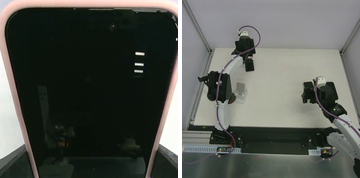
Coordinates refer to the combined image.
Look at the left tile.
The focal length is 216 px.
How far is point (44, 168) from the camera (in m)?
0.130
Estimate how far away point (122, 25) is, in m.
0.082
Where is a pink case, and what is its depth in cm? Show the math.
Location: (91, 103)
Edge pixels: (14, 103), (169, 106)
Apparent span = sqrt((169 - 14)**2 + (106 - 103)**2) = 155 px
Actual span ~ 7.5 cm
Depth = focal length * actual span / apparent span = 216 * 7.5 / 155 = 10.5 cm
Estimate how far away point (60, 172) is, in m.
0.132
